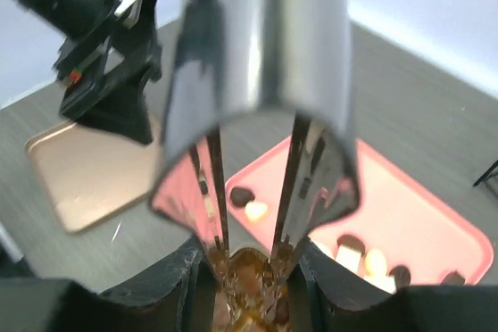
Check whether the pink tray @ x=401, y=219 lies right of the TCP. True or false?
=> true
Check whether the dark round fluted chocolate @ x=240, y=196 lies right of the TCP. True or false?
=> false
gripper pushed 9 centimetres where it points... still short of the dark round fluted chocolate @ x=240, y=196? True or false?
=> true
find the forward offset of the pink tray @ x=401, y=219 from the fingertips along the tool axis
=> 18.7 centimetres
